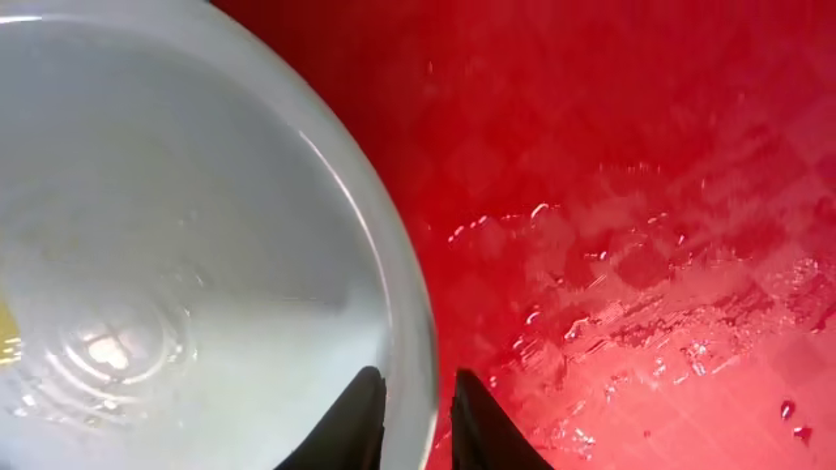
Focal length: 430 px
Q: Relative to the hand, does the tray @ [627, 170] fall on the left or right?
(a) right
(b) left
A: a
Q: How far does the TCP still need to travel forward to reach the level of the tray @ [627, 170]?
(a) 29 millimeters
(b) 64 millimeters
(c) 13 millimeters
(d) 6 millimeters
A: a
